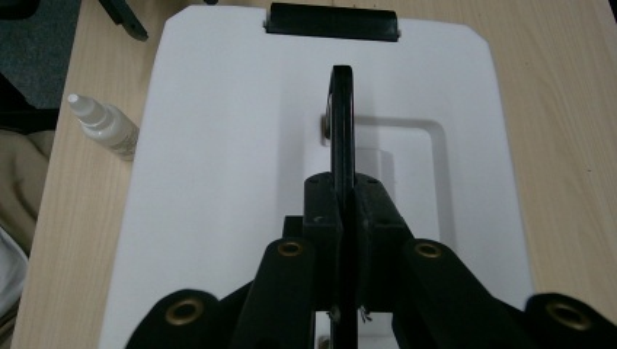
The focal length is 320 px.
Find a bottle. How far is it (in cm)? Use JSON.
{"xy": [105, 125], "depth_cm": 23.2}
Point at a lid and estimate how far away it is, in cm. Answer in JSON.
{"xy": [219, 146], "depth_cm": 14.8}
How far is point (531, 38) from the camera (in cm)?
36.1
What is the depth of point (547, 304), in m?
0.055
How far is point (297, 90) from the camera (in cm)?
15.9
